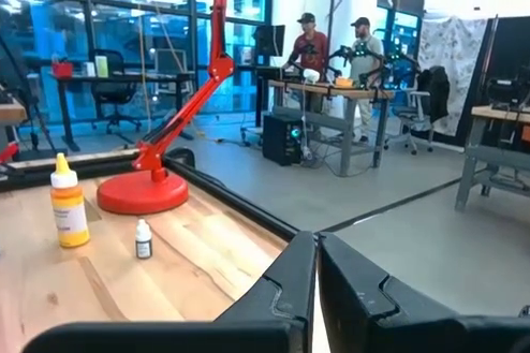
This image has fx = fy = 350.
longest extent of the yellow bottle = 11.8 centimetres
the yellow bottle depth (from camera) = 42.6 centimetres
